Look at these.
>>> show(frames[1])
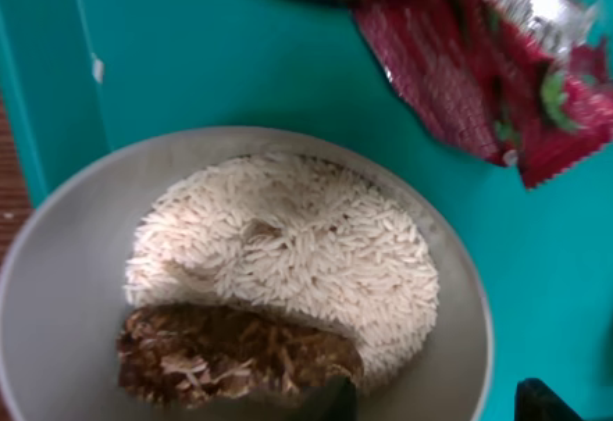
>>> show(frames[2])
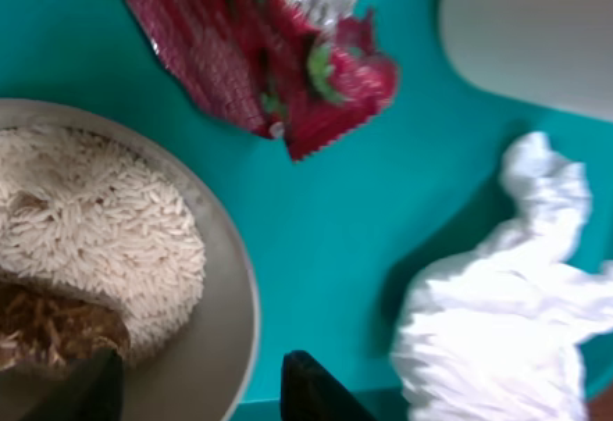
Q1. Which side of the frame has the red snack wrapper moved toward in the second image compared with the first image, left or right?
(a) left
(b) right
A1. a

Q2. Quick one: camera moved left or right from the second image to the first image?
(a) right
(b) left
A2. b

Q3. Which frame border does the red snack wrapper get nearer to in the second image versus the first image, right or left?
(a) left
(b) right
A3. a

